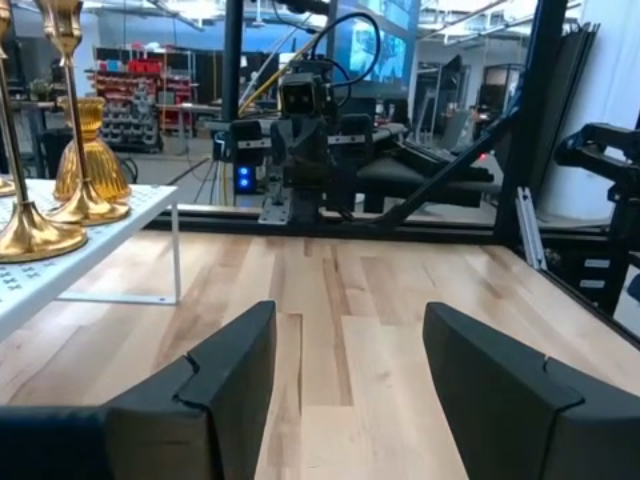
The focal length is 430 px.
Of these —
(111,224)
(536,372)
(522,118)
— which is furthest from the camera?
(522,118)

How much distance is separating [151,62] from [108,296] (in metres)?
3.248

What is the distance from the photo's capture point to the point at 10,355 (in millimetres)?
386

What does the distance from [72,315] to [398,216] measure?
51.3cm

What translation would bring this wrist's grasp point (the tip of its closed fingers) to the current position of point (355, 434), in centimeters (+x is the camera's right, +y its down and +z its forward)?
(1.9, 12.9, 22.0)

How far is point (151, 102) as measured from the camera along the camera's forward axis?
333.1 cm

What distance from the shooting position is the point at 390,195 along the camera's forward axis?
898 millimetres

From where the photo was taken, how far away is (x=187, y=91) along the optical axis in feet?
11.051

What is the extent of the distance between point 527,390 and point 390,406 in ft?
1.063

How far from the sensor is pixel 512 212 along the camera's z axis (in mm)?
781

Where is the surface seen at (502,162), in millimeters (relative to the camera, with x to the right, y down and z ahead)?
(318, -136, 760)

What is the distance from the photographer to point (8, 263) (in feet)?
0.884

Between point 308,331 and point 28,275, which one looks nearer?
point 28,275

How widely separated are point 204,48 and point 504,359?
3656 millimetres

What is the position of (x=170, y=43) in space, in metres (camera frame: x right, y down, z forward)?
(-1.129, -1.480, 3.227)

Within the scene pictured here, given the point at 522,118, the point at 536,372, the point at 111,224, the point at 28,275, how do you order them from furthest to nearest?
the point at 522,118
the point at 111,224
the point at 28,275
the point at 536,372

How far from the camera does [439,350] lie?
0.316 feet

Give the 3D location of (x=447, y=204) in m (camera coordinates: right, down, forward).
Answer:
(0.234, -0.065, 0.799)

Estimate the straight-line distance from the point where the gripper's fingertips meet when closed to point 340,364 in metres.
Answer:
0.316

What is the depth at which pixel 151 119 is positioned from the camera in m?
3.376

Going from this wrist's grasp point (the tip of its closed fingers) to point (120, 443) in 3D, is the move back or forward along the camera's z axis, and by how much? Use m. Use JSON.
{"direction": "back", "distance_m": 0.073}

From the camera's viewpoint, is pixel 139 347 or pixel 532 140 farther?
pixel 532 140

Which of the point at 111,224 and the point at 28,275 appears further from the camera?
the point at 111,224

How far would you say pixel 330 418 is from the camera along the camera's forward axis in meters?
0.342

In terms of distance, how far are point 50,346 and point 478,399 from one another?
438mm

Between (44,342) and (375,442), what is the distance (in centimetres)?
32.5

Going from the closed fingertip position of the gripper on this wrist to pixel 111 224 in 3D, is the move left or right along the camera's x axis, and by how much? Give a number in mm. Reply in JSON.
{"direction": "left", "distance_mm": 182}
